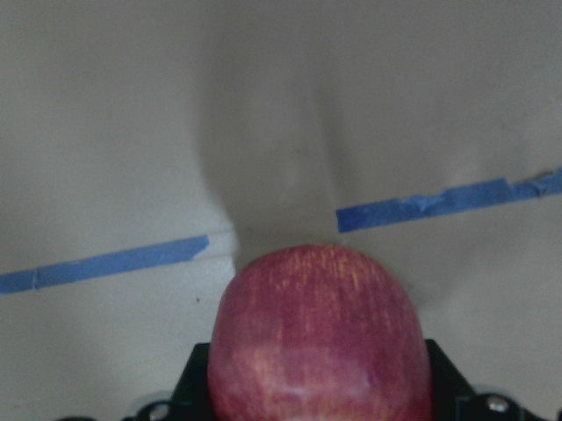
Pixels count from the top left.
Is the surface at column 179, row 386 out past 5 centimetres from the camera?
yes

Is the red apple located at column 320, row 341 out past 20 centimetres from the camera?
no

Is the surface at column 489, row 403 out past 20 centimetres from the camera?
no

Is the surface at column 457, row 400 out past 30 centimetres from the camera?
no

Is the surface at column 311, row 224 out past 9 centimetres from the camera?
yes

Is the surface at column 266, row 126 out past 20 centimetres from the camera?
no

